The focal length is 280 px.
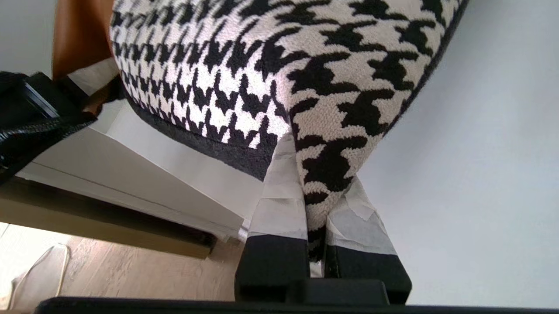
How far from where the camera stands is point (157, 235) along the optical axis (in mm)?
789

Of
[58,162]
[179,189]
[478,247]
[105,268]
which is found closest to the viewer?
[478,247]

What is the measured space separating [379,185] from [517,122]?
9.0cm

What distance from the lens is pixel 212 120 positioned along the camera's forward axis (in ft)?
0.55

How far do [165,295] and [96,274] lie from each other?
0.46 metres

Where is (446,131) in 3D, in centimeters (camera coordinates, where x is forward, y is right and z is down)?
(18.8, 11.3, -1.8)

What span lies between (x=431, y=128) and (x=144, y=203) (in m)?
0.58

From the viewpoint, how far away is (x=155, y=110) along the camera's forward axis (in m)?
0.21

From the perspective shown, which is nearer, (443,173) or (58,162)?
(443,173)

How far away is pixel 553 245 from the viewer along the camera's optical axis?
0.14 meters

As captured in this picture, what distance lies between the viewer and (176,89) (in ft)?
0.59

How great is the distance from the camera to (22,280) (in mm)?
1528

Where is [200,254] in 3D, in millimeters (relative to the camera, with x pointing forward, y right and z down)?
(927, -261, 317)

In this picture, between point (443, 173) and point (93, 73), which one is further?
point (93, 73)

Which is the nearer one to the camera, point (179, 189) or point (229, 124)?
point (229, 124)

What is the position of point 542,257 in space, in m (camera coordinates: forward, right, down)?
(0.141, 0.134, 0.051)

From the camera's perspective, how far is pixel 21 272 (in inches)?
62.10

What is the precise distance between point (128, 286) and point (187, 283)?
1.034 feet

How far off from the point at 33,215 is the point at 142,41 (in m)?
0.57

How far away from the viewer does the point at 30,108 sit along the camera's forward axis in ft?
0.81

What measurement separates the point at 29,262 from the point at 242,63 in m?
2.08

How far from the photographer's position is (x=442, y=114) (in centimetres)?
19.4

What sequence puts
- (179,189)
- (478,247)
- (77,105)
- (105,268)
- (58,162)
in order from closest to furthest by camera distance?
(478,247), (77,105), (58,162), (179,189), (105,268)
